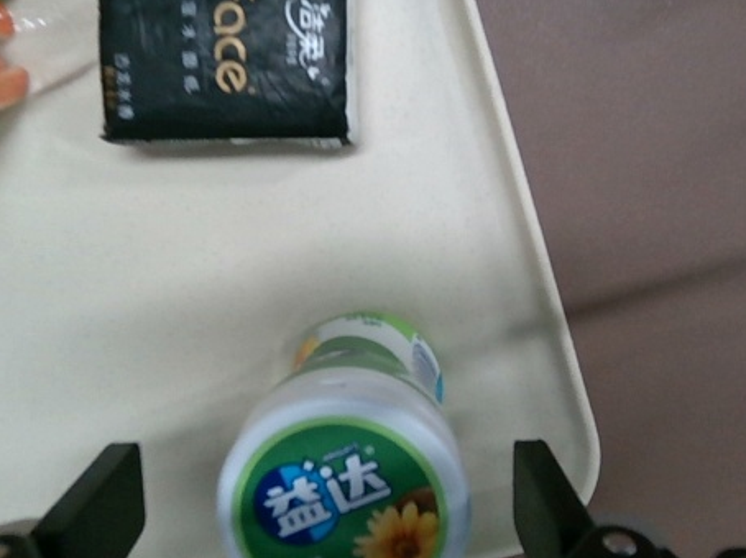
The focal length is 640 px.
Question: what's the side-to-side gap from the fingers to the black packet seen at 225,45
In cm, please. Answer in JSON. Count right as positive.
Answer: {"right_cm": -3.2}

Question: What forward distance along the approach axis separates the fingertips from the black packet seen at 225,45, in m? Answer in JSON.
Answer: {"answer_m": 0.035}

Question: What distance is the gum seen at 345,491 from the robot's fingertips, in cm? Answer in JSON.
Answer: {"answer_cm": 2.5}

